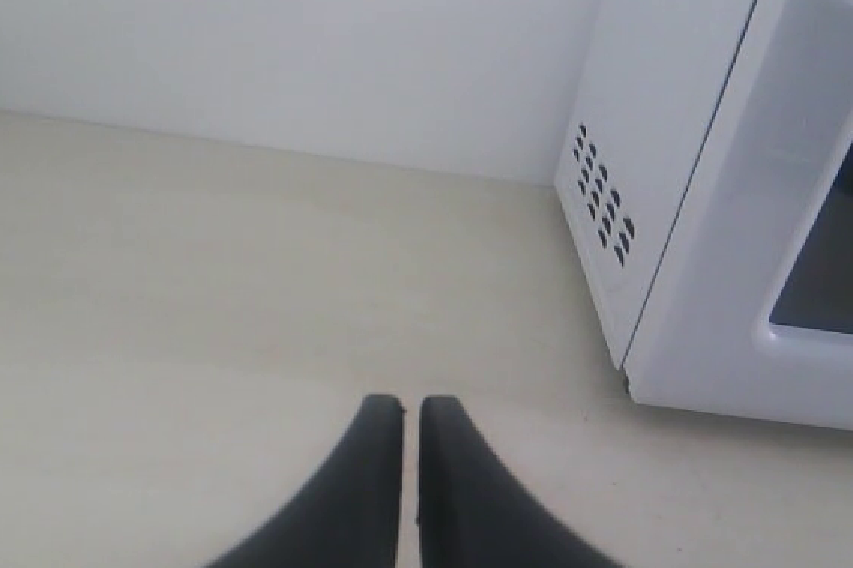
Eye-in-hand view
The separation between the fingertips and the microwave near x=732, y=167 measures 0.26 metres.
